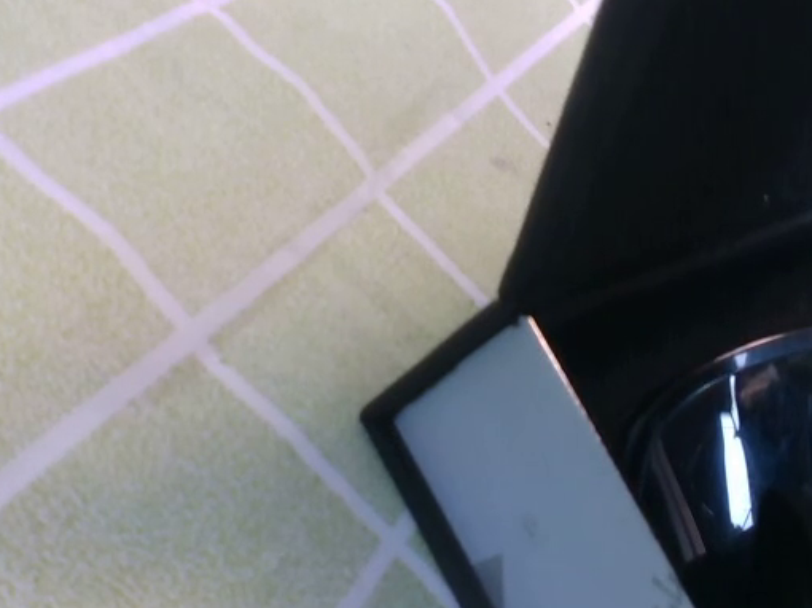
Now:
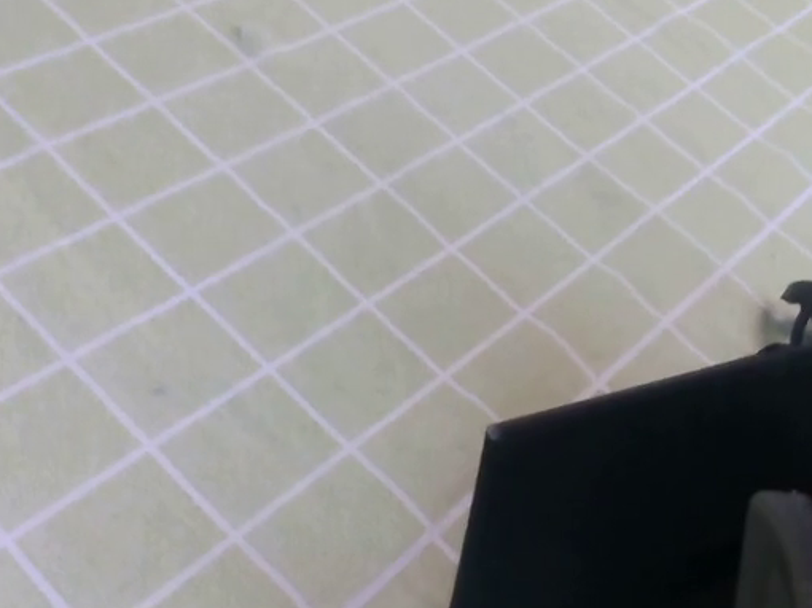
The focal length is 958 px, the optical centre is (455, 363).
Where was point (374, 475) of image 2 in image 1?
[259, 64]
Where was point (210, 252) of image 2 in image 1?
out of view
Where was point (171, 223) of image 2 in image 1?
out of view
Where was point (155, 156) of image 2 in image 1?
out of view
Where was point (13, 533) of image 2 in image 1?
out of view
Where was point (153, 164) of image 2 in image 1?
out of view
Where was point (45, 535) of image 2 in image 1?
out of view
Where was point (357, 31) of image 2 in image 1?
out of view
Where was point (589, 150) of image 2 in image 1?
out of view
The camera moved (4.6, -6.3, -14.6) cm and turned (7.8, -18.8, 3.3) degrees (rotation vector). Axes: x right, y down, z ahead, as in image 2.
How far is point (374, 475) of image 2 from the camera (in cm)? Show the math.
Same point in image 1: (259, 64)
Lens distortion: small
With the camera's turn undone = (259, 64) rotated by (-7.8, 18.8, -3.3) degrees = (566, 209)
Parallax in y = 209 - 475 = -266 px
Pixels from centre = 209 - 363 = -154 px
Depth = (focal length * move down - pixels from centre * move ahead) / parallax = (958 * (-6.3) - (-154) * (-14.6)) / (-266) = (-6035.4 - 2248.4) / (-266) = -8283.8 / (-266) = 31.1 cm
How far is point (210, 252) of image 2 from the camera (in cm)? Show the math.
Same point in image 1: out of view, so can't triangulate
Depth: about 36.8 cm
